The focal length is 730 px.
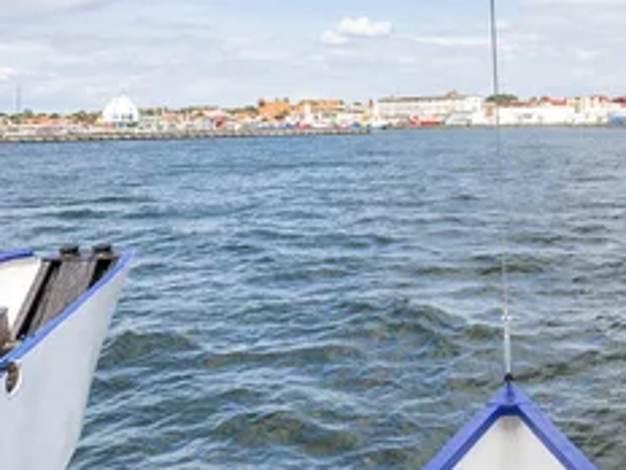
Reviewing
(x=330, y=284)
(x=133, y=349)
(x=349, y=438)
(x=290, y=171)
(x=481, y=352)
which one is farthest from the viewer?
(x=290, y=171)

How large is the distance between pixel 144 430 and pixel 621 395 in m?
5.32

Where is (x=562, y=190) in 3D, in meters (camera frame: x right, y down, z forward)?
(11.18, -1.83, 31.48)

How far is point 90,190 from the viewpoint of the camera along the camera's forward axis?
151 ft

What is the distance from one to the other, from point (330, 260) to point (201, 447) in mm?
10084

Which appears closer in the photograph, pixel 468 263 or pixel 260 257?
pixel 468 263

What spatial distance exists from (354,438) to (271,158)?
69.0m

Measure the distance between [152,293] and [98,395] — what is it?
19.0 feet

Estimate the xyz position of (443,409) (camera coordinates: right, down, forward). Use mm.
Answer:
(1530, 1982, 8548)

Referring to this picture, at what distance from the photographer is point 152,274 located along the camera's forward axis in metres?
18.5

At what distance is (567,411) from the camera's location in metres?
7.89

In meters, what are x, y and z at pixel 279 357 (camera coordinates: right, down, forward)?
(-0.36, 1.70, 11.12)

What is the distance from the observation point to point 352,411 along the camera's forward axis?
347 inches

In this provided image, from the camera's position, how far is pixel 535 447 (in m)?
3.80

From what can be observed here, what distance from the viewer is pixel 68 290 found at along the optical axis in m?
7.62

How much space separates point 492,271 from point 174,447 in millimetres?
8403

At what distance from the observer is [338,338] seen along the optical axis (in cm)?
1165

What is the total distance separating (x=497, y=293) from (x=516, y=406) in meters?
9.67

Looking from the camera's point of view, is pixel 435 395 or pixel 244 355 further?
pixel 244 355

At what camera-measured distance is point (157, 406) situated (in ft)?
32.2

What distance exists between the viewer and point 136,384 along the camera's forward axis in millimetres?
10749

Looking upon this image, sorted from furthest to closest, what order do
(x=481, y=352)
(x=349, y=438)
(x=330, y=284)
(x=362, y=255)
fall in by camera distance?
(x=362, y=255) > (x=330, y=284) > (x=481, y=352) > (x=349, y=438)

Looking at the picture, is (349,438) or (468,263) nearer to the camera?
(349,438)
